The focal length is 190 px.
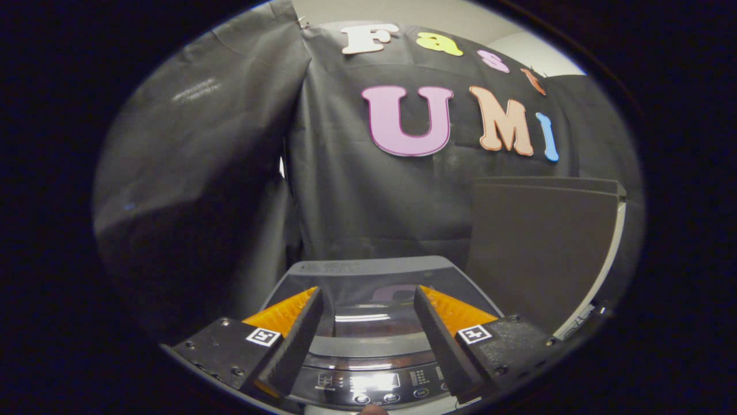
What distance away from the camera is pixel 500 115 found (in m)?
0.503

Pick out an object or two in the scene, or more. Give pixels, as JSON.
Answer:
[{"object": "dark board", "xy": [540, 248]}]

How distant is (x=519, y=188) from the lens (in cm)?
22.8

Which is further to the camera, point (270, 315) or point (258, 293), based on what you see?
point (258, 293)

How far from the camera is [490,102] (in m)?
0.488

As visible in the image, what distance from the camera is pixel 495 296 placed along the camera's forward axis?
26.8 centimetres

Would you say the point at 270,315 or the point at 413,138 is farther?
the point at 413,138

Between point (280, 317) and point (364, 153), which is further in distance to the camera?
point (364, 153)

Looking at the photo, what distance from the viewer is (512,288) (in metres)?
0.229

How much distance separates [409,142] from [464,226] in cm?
38.8

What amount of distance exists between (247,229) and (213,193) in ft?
0.459

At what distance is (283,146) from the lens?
477 millimetres

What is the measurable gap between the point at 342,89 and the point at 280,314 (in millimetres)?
737

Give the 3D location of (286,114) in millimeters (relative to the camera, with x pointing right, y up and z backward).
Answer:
(-241, 316, -407)

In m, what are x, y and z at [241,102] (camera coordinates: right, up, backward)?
(-0.245, 0.239, -0.218)

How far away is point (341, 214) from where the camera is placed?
24.06 inches

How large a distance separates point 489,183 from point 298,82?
616 millimetres

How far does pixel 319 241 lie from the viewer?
56.5 cm
